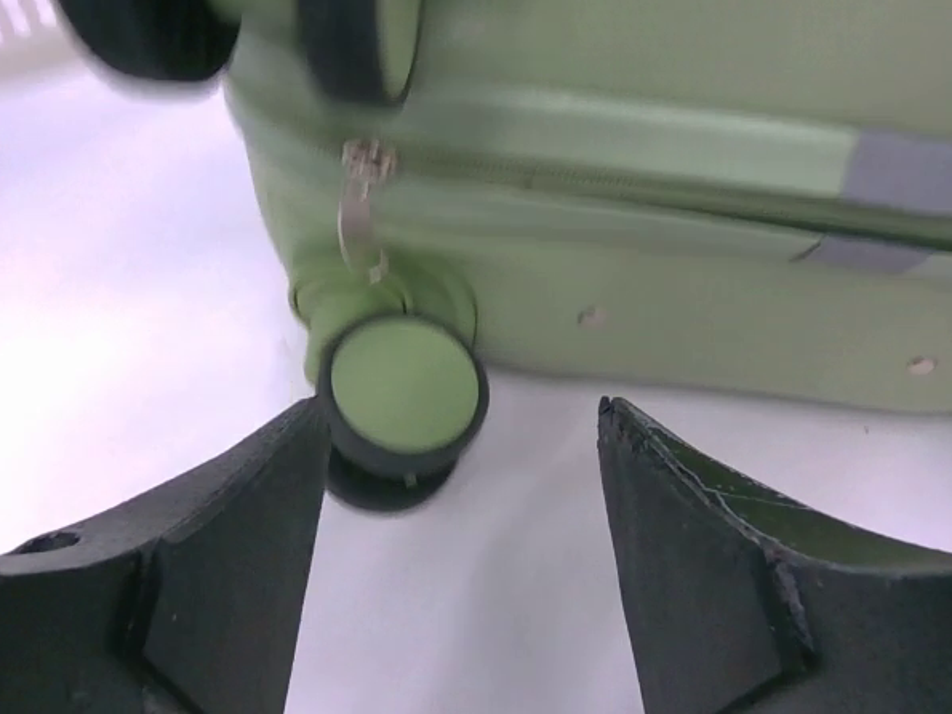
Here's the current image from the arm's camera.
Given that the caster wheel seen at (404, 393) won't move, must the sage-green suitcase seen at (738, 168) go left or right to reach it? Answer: left
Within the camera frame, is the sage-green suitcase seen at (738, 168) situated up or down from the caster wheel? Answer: up
